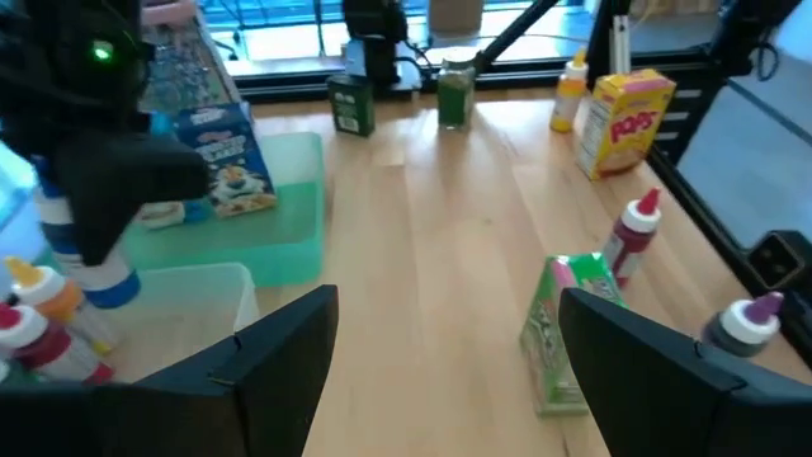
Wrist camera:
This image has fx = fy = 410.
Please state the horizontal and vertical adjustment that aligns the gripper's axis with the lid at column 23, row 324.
0.283 metres to the left; 0.103 metres down
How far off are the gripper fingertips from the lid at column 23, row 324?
0.337 metres
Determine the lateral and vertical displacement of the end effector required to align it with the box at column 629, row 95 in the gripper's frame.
0.233 metres to the right; 0.044 metres up
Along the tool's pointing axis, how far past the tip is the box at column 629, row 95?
0.381 metres
